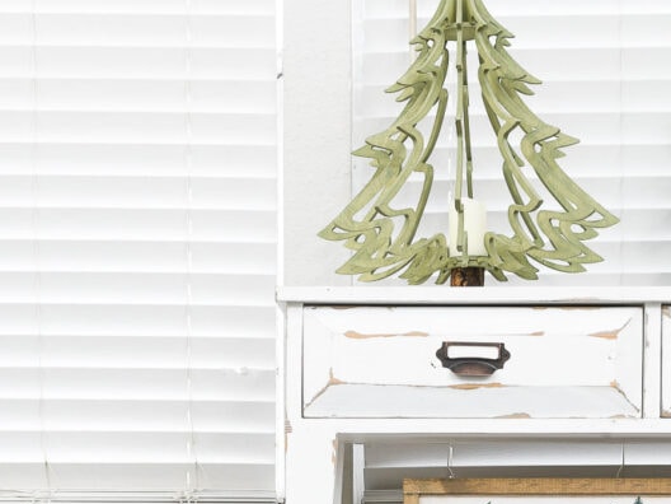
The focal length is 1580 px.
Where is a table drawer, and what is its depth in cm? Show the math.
Location: (473, 363)
Endpoints: (306, 360), (639, 363)
Span in pixels = sqrt((639 - 306)^2 + (363 - 360)^2) = 333 px
Actual span: about 37.6 cm
Distance = focal length * actual span / span in pixels = 1580 * 37.6 / 333 = 178.4 cm
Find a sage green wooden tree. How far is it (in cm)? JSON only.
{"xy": [521, 148], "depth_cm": 188.5}
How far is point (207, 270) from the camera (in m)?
2.10
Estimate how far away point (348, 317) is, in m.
1.78
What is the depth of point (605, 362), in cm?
178.3
